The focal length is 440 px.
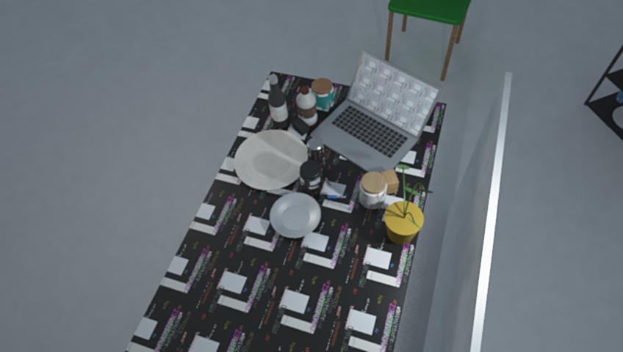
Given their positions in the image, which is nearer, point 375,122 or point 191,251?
point 191,251

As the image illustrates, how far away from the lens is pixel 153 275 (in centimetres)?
223.0

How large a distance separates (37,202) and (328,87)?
1.936 meters

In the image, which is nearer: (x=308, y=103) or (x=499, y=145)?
(x=499, y=145)

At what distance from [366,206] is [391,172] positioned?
13.7 centimetres

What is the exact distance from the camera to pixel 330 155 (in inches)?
61.47

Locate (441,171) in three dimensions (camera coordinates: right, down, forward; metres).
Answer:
(0.730, -0.023, 2.454)

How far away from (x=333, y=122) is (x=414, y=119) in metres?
0.295

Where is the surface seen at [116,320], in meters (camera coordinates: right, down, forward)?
(-0.941, 0.696, 2.116)

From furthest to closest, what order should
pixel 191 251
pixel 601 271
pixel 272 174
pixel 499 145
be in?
pixel 601 271 → pixel 272 174 → pixel 191 251 → pixel 499 145

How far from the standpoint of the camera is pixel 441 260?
2064 mm

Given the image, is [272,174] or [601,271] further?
[601,271]

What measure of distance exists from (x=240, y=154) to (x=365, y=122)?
471 mm

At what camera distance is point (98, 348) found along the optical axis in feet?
6.719

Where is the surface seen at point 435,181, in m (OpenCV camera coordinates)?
(0.684, 0.030, 2.423)

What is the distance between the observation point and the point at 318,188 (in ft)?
4.752

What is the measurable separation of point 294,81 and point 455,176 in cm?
115.2

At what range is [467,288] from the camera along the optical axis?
122.6cm

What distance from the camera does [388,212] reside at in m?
1.306

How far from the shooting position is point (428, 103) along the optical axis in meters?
1.496

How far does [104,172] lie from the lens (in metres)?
2.609

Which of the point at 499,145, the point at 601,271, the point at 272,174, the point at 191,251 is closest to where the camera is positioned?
the point at 499,145

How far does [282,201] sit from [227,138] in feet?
4.406
